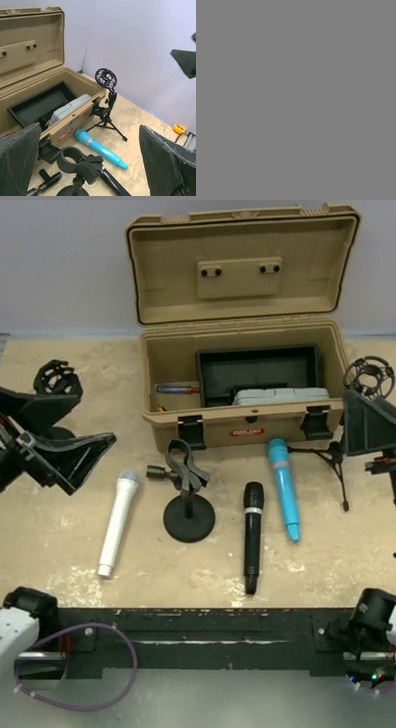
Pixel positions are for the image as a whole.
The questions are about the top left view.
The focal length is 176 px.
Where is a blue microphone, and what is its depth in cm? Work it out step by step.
Location: (100, 148)
Opposite edges: (76, 131), (125, 169)
Size in pixels = sqrt((125 - 76)**2 + (169 - 131)**2) = 62 px
Actual size ~ 23.4 cm
Depth = focal length * actual size / size in pixels = 176 * 23.4 / 62 = 66.4 cm
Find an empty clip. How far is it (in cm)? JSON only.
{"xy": [78, 163], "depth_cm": 36.6}
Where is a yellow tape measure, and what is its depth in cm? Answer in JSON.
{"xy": [178, 128], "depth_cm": 86.2}
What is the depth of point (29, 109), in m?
0.680
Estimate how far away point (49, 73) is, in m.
0.734
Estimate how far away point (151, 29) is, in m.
0.810
